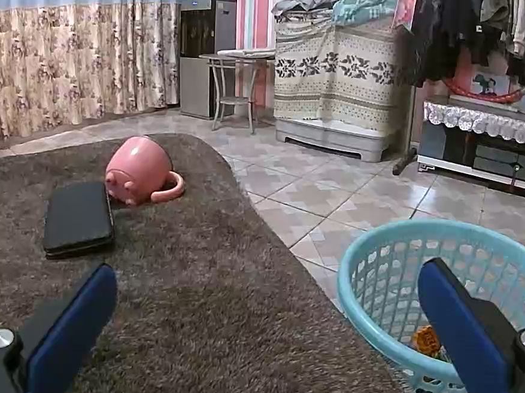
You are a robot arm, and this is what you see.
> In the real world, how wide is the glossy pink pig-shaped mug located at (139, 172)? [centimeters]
Roughly 9.2 centimeters.
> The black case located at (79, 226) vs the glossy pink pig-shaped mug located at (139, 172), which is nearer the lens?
The black case is nearer the lens.
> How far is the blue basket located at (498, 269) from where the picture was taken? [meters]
It's about 0.381 meters away.
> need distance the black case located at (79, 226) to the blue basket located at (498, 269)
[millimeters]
My estimate is 502 millimeters.
